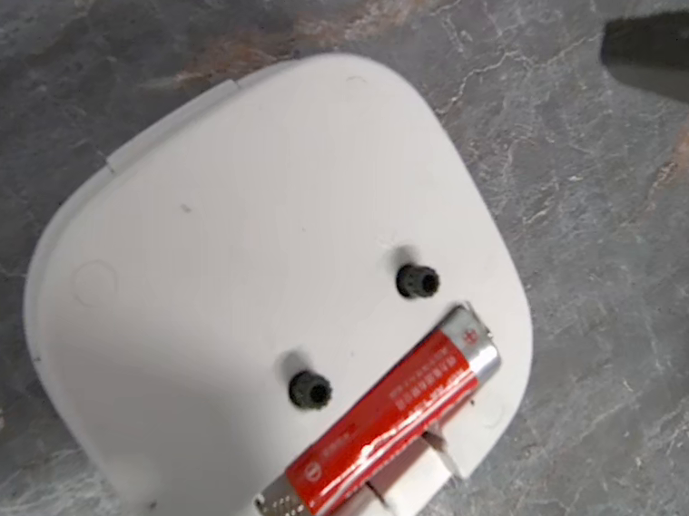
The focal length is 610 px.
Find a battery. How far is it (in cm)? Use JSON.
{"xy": [447, 367], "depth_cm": 11.0}
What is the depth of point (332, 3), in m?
0.160
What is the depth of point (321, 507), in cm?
10.3
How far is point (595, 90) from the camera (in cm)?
19.8
